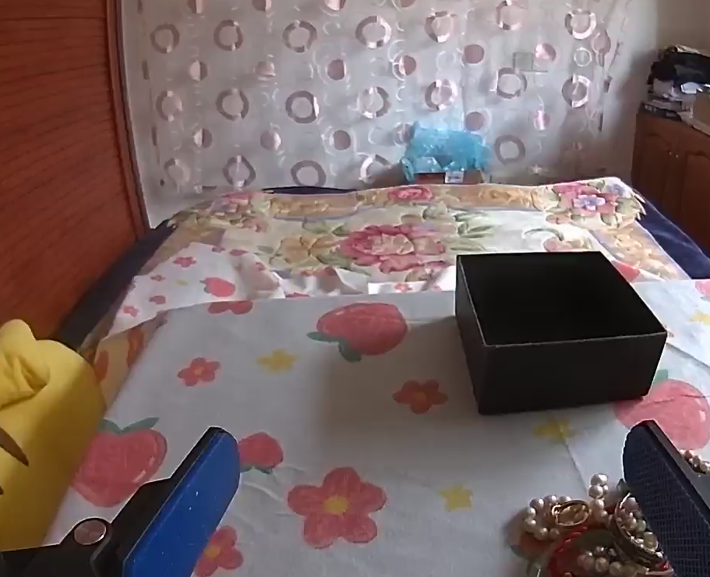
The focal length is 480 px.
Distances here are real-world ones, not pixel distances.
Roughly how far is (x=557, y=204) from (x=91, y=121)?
1343mm

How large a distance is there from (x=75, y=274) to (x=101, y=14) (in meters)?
0.668

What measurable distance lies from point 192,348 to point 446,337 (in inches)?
8.47

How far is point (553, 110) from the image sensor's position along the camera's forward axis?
1.967 meters

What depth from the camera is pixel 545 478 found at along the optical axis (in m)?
0.248

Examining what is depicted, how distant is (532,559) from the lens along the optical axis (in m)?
0.203

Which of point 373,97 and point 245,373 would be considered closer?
point 245,373

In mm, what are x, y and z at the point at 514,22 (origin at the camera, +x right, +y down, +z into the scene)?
(664, -1191, 1808)

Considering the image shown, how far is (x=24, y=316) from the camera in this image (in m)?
0.782

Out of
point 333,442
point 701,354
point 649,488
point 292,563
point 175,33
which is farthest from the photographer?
point 175,33

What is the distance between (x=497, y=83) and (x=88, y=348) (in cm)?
193.2

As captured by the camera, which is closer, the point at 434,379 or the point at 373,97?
the point at 434,379

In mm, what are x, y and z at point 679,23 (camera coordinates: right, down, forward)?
(1541, -1348, 1698)

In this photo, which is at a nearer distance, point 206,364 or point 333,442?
point 333,442

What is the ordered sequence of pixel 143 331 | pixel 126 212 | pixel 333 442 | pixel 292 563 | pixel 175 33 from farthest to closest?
pixel 175 33, pixel 126 212, pixel 143 331, pixel 333 442, pixel 292 563

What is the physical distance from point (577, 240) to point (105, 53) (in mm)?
1361

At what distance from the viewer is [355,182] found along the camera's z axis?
2204 millimetres

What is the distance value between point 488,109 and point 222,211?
1320 mm

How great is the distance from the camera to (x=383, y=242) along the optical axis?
1236mm

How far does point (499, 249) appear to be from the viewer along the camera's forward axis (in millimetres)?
1143

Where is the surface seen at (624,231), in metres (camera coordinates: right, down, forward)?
(0.748, -0.163, 1.184)

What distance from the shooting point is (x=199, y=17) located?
183.3cm

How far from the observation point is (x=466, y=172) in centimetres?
197.5
